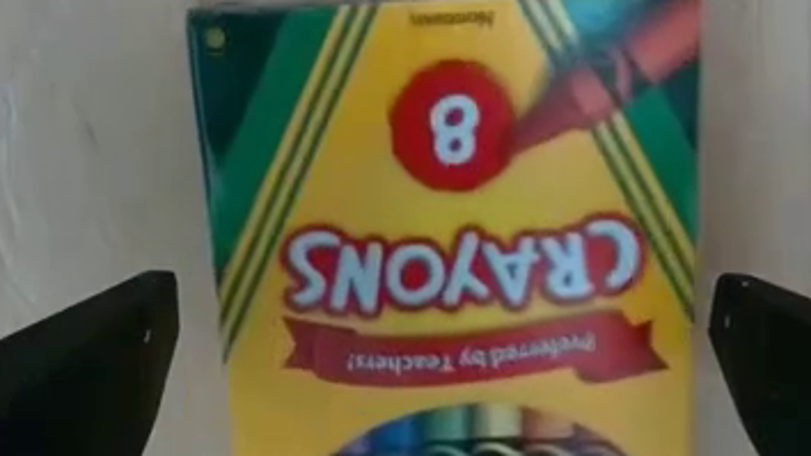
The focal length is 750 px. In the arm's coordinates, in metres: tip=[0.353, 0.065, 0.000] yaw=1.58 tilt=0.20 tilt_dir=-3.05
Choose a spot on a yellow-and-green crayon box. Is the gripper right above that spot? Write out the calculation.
Yellow-and-green crayon box: pixel (443, 239)
Going straight down, the gripper lands at: (450, 302)
Gap right in the image ~ -0.002 m
Gap up in the image ~ 0.011 m
Image right, in the arm's axes = (cos(yaw), sin(yaw)) = (cos(1.58), sin(1.58)) = (-0.009, 1.000)
Image up, in the arm's axes = (-sin(yaw), cos(yaw)) = (-1.000, -0.009)
Move = gap right * image right + gap up * image up = -0.002 * (-0.009, 1.000) + 0.011 * (-1.000, -0.009) = (-0.011, -0.002) m
New position = tip + move = (0.353, 0.065) + (-0.011, -0.002) = (0.342, 0.063) m
Length of the move = sqrt((-0.011)**2 + (-0.002)**2) = 0.011 m
Lined up (within 0.02 m)? 0.011 < 0.02, so yes
